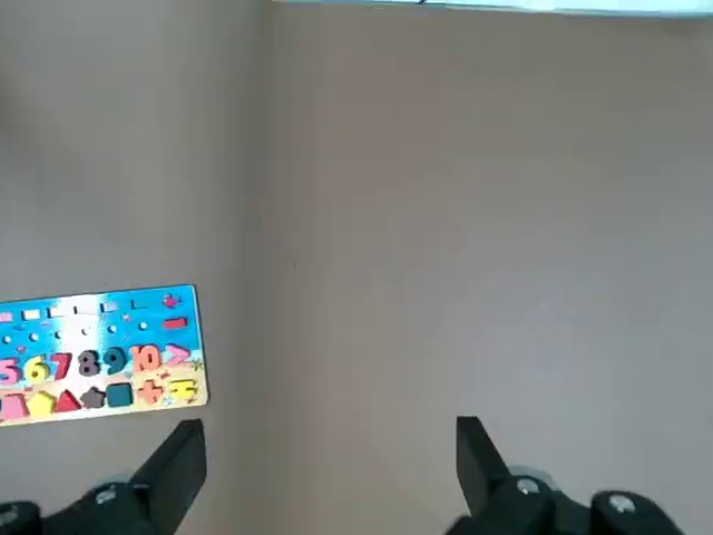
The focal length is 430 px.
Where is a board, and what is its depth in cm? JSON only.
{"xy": [90, 356], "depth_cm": 61.9}
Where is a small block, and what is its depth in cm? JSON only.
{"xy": [119, 396], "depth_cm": 62.5}
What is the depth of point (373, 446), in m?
0.649
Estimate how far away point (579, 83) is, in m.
0.634
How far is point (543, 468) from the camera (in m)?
0.660
